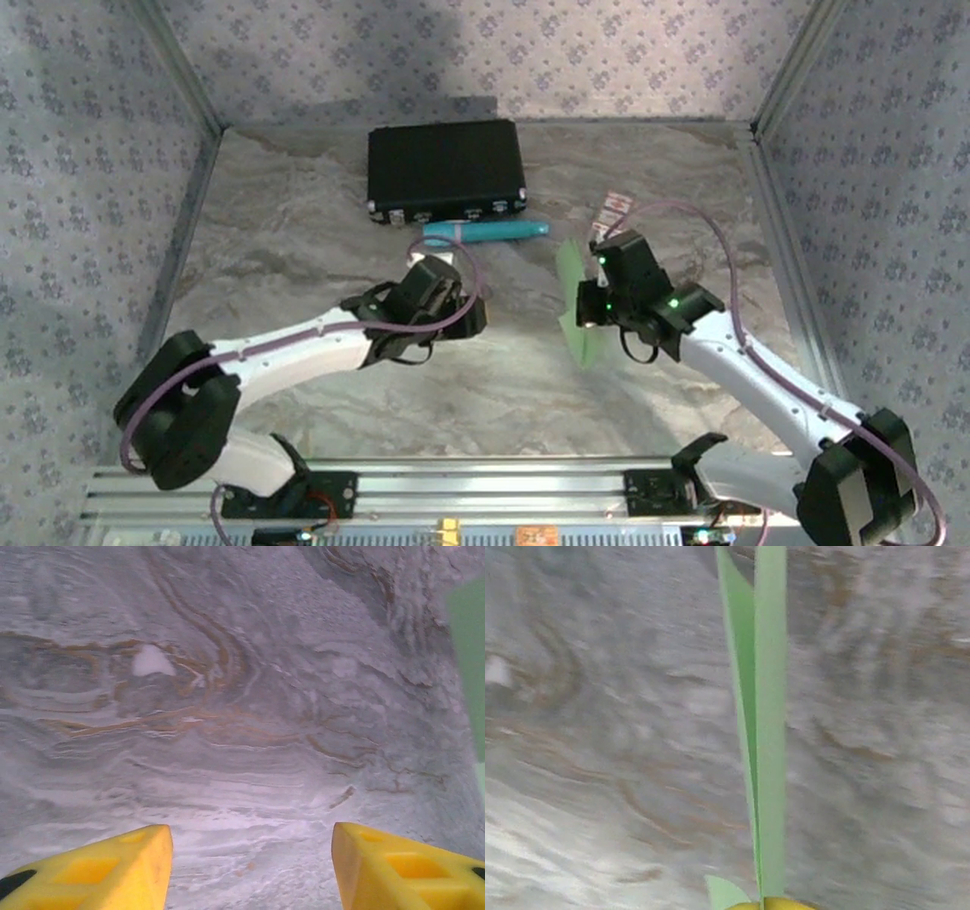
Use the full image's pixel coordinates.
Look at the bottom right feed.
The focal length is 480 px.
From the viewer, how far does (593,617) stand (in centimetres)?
27.1

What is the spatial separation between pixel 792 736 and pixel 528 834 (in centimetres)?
15.0

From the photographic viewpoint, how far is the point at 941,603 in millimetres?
216

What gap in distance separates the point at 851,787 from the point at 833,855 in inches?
1.27

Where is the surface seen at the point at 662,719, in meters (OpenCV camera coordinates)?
(-0.033, -0.004, 0.246)

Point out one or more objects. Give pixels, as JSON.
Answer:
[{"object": "paper", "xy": [768, 672]}]

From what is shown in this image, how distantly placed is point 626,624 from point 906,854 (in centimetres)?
18.5

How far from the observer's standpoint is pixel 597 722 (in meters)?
0.257

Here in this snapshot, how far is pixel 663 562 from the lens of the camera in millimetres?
265

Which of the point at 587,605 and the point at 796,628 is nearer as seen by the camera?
the point at 796,628

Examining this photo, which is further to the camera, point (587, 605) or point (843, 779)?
point (587, 605)

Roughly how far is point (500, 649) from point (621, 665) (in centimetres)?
8.1

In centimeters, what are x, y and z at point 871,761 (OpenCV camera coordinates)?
(6.5, 1.5, 21.1)

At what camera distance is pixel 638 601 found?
10.43 inches

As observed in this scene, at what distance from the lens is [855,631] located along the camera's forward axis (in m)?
0.226

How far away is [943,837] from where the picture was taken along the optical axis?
196 mm

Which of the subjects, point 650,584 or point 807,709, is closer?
point 807,709

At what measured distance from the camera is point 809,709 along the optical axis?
0.737ft
